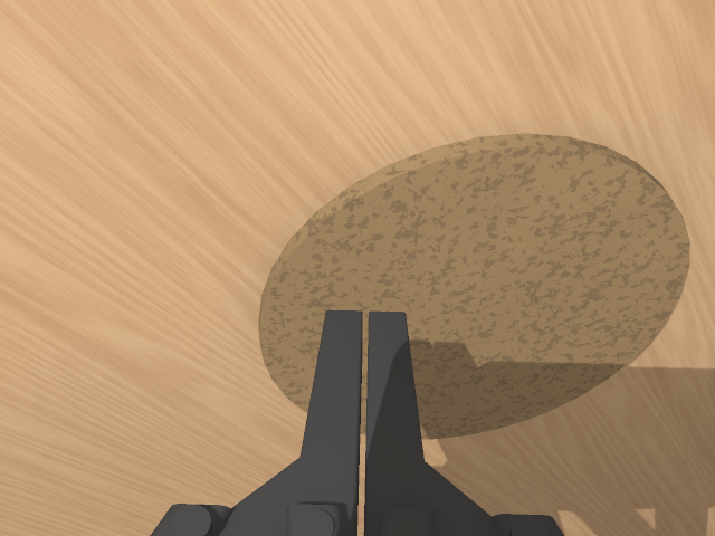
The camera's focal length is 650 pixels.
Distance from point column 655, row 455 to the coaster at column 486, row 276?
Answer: 4.8 inches.
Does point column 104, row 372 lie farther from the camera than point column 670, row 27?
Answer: Yes.
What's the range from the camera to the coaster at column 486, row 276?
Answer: 5.3 inches.
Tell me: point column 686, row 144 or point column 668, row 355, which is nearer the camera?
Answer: Point column 686, row 144.
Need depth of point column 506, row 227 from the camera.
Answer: 5.0 inches.
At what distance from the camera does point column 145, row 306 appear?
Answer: 5.3 inches.
